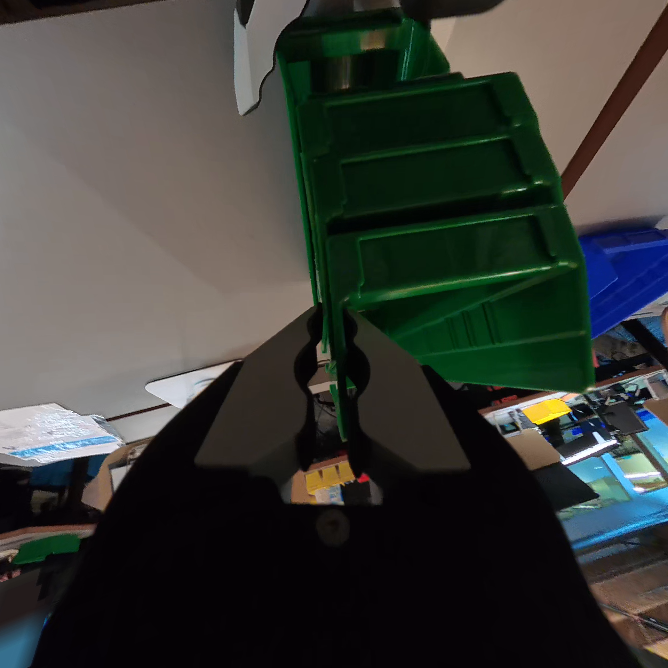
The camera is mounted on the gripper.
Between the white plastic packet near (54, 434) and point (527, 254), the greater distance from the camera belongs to the white plastic packet near (54, 434).
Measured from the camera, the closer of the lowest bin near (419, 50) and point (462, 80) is point (462, 80).
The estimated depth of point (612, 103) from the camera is 0.324 m.
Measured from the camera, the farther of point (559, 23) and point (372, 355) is point (559, 23).
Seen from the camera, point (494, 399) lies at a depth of 1.945 m.
